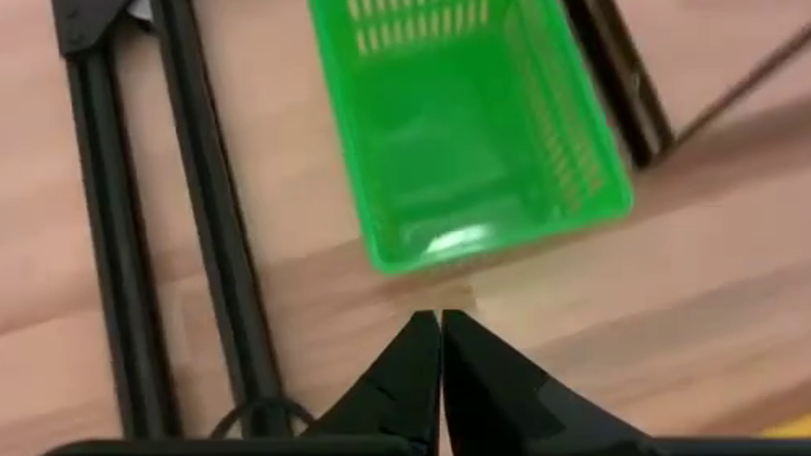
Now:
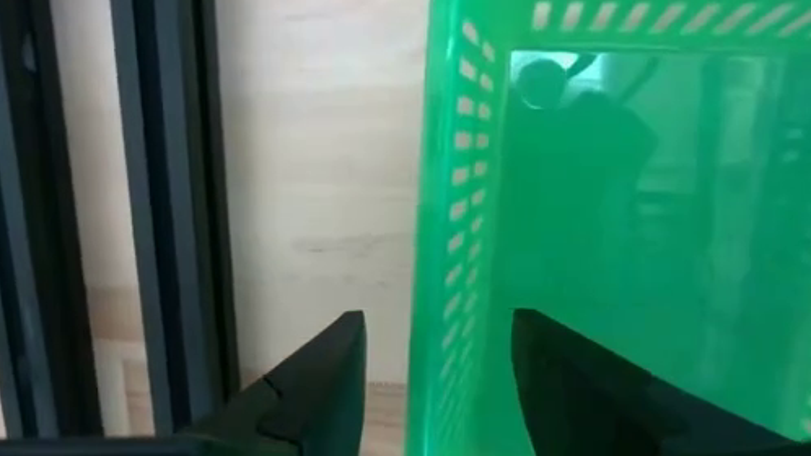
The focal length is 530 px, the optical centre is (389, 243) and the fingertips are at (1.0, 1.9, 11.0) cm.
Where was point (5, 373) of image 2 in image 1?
[113, 326]
